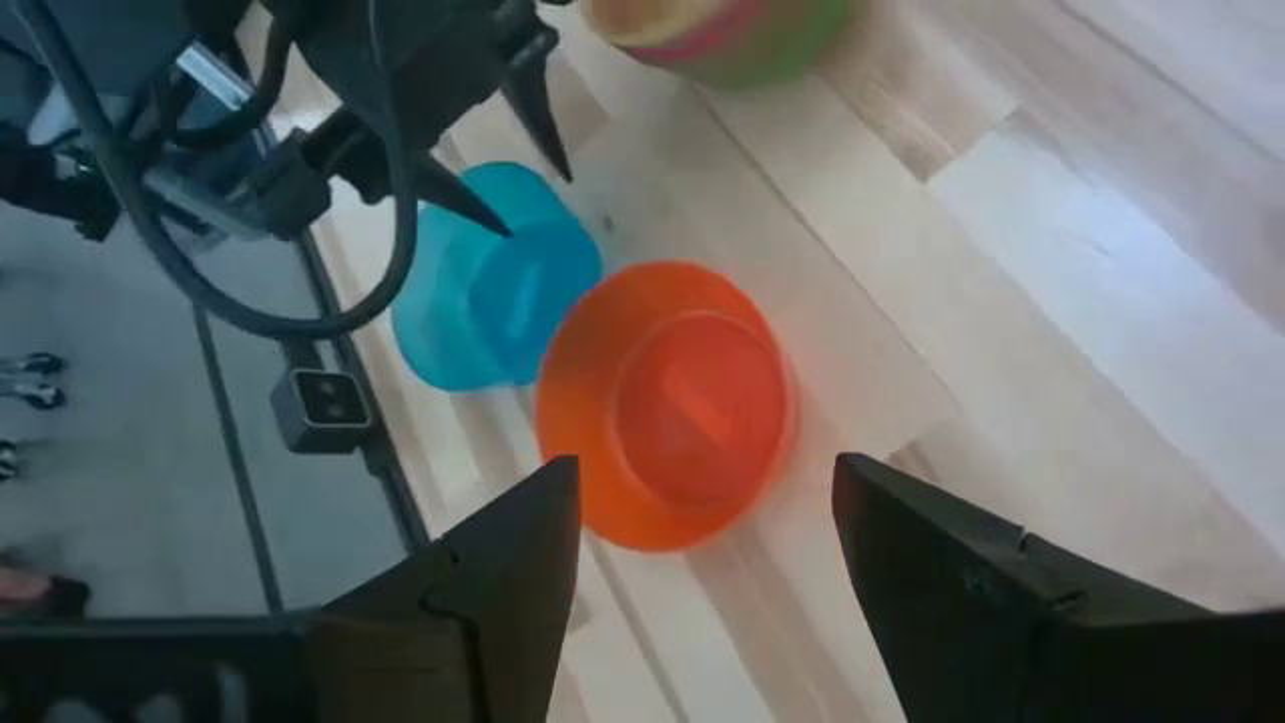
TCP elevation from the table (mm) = 171
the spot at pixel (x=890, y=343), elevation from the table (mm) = 0
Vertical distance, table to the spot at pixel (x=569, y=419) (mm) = 30
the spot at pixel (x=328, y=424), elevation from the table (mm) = 39
